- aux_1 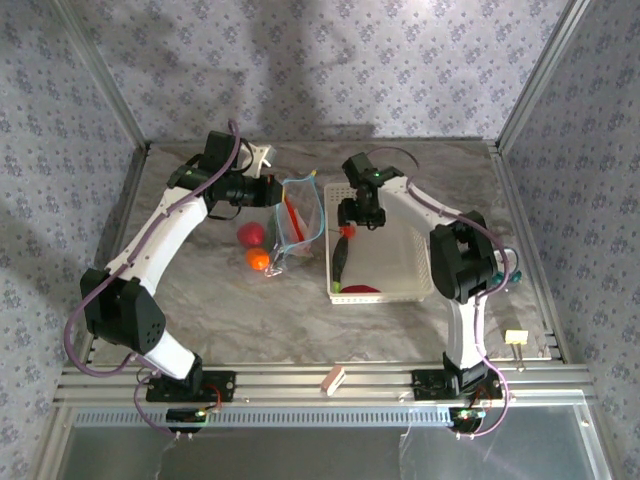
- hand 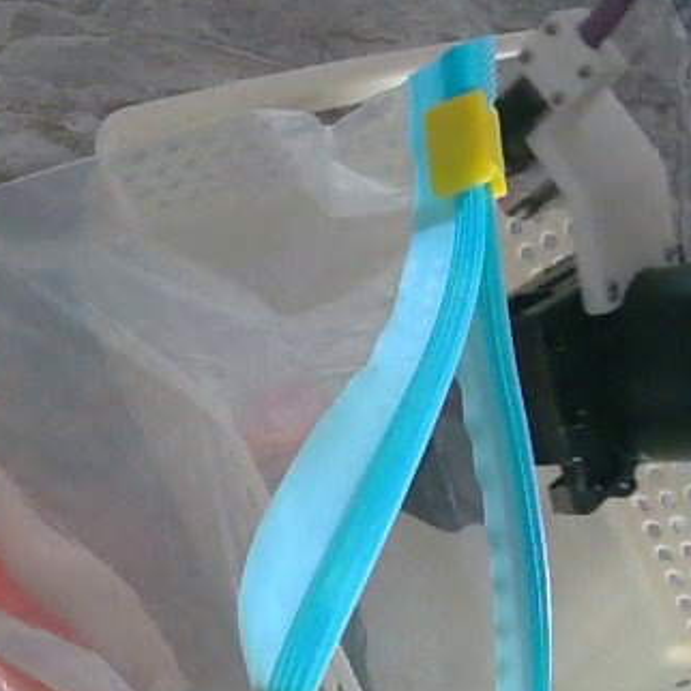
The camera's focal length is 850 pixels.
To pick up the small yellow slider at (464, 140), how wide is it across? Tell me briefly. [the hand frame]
The small yellow slider at (464, 140) measures 1.1 cm across.
